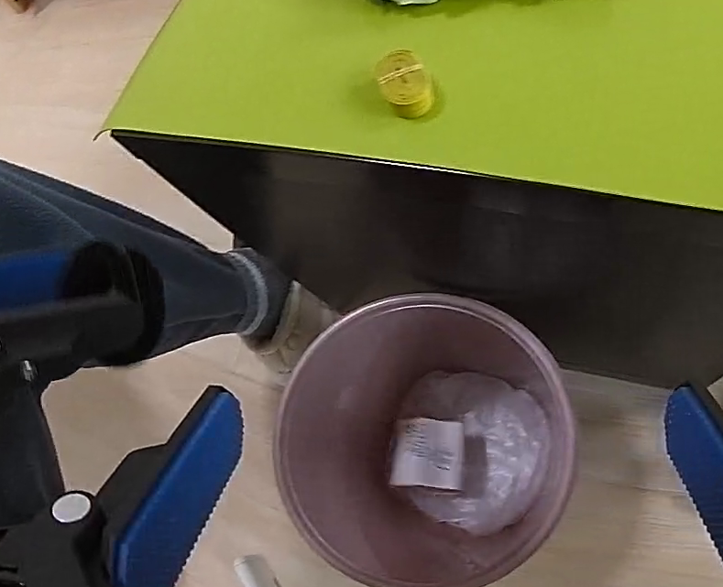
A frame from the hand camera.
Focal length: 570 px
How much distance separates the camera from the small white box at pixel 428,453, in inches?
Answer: About 20.7 in
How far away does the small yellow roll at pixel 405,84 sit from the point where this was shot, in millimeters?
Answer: About 220 mm
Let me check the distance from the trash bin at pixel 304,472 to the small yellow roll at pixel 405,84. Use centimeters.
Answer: About 29.6 cm
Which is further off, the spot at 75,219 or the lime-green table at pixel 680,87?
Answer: The spot at 75,219
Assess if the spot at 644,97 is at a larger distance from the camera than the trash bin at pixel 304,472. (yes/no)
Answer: No
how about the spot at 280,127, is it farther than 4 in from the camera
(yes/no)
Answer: Yes
